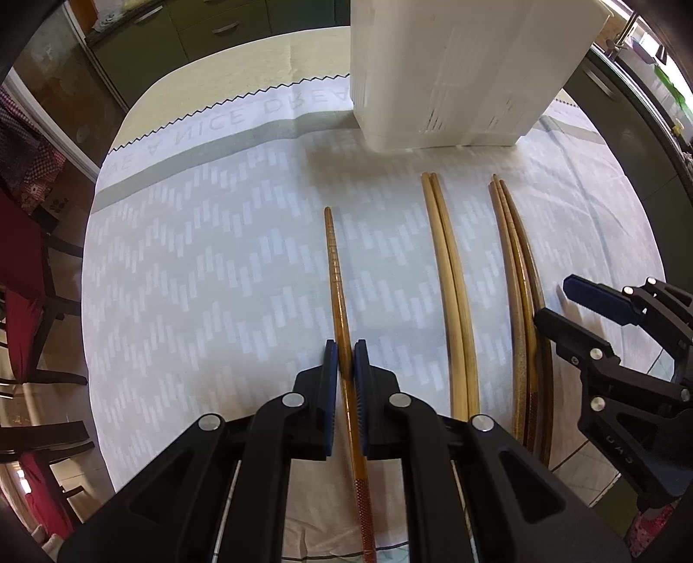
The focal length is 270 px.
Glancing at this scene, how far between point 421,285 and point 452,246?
3.0 cm

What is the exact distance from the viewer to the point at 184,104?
0.584 feet

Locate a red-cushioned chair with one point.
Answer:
(22, 269)

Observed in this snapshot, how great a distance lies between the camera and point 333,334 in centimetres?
13.0

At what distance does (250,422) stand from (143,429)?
0.392 ft

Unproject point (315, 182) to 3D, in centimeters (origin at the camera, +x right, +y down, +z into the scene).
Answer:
(-1.7, -6.1, 15.1)

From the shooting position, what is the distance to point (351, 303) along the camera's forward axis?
0.134 metres

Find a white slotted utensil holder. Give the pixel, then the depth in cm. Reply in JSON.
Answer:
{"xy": [459, 74], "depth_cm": 9.4}

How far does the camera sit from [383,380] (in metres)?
0.090

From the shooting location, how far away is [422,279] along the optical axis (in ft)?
0.452

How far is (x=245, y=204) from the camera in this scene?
0.485 feet

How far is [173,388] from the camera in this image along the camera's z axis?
12.1cm

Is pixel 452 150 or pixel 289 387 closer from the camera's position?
pixel 289 387

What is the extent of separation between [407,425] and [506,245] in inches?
5.07

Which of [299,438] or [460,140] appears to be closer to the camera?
[299,438]

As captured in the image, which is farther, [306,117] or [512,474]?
[306,117]

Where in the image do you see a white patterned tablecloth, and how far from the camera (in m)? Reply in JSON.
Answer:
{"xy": [195, 269], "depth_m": 0.138}

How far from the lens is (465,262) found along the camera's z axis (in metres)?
0.141

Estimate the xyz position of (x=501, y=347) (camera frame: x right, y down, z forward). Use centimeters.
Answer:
(8.9, 3.6, 12.9)

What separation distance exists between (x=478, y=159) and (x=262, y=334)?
7.21 inches

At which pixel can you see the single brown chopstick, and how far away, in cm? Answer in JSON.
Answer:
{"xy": [336, 269], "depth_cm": 13.8}
